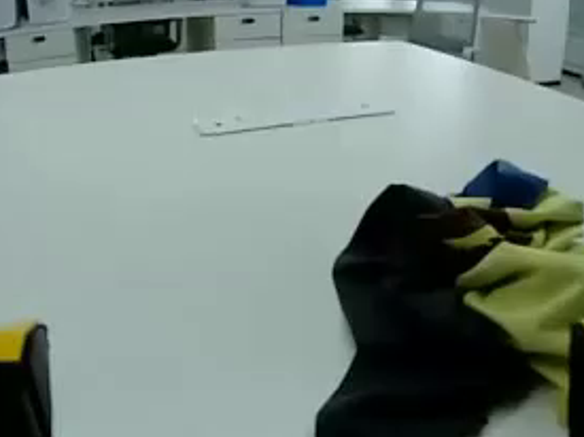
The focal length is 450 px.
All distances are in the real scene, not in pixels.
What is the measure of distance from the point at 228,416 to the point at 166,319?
0.086 m

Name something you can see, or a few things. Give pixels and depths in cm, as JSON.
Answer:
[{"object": "garment", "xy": [466, 306], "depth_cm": 24.5}, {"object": "thin pale strip", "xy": [296, 121], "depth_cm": 60.7}, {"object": "broad white tabletop", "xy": [28, 196], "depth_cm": 40.7}]

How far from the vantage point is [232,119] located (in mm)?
611

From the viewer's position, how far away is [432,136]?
570 mm

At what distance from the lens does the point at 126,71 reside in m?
0.899

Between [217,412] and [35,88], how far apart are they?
0.845 meters

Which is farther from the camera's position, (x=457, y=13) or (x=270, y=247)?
(x=457, y=13)

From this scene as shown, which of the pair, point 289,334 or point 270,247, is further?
point 270,247

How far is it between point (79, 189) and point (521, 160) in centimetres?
50.6

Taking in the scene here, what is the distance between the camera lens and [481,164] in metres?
0.487

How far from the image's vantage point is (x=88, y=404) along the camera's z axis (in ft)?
0.699

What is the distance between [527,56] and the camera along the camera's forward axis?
386.3 centimetres

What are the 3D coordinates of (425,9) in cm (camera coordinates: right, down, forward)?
(90.3, -137.7, 267.0)

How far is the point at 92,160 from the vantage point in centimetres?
49.1

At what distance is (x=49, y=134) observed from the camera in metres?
0.558

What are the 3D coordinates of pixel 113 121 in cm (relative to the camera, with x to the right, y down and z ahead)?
(-26.1, -13.4, 60.7)

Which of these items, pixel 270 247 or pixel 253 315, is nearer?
pixel 253 315

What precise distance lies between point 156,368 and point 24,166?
36.0 centimetres
